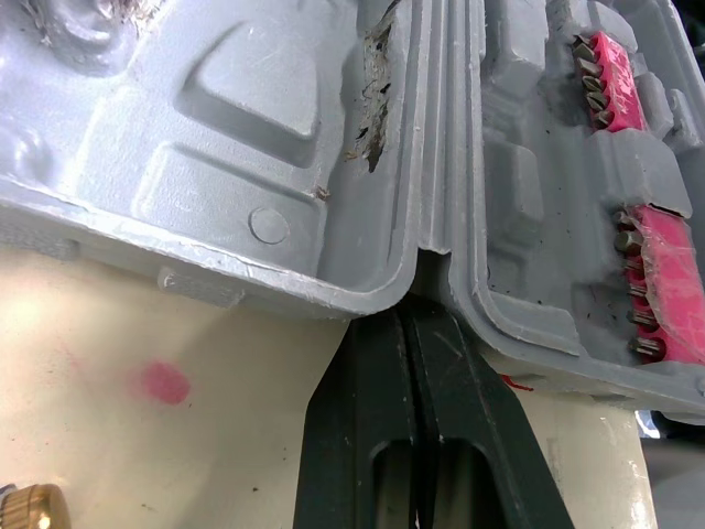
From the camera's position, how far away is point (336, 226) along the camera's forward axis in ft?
0.32

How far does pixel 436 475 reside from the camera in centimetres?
5.8

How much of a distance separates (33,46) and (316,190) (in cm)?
6.4

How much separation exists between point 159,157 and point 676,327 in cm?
13.0

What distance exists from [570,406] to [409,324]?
0.07 metres

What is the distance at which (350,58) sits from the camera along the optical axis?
0.400ft

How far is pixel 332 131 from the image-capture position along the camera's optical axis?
0.11 m

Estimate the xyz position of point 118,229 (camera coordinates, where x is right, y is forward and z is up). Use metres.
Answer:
(-0.033, 0.061, 0.005)

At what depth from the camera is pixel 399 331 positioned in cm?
7.5

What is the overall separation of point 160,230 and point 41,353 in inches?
1.47

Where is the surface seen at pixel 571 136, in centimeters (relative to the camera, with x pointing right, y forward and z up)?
(7.2, 14.3, 4.3)

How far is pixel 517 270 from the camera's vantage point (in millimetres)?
117

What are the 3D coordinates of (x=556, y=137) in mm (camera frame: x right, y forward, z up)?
(66, 141, 41)

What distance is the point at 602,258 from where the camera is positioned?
0.409 feet

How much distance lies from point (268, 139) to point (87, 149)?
0.04 m

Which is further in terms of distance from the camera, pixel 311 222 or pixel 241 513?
pixel 311 222

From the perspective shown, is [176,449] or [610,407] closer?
[176,449]

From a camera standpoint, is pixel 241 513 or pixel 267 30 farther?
pixel 267 30

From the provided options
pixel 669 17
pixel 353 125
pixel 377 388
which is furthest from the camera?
pixel 669 17

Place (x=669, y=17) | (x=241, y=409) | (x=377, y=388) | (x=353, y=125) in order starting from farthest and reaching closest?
(x=669, y=17) → (x=353, y=125) → (x=241, y=409) → (x=377, y=388)

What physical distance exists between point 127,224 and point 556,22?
0.17 m

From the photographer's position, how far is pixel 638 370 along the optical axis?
97 millimetres

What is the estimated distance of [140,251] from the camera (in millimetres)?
66
